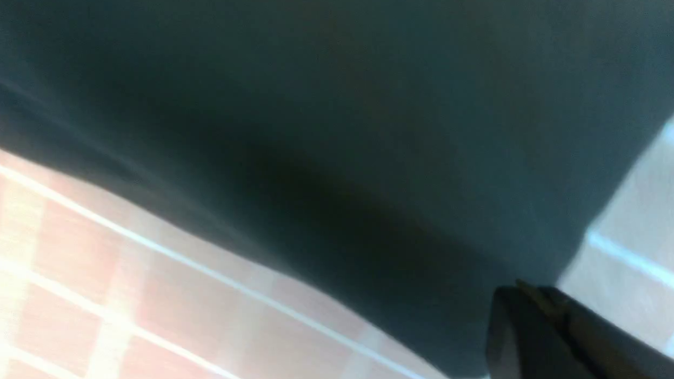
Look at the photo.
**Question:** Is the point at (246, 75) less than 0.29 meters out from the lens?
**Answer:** Yes

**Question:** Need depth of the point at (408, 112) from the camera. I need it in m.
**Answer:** 0.157

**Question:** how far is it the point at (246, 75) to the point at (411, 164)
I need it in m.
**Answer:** 0.061

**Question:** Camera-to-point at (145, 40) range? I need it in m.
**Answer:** 0.161

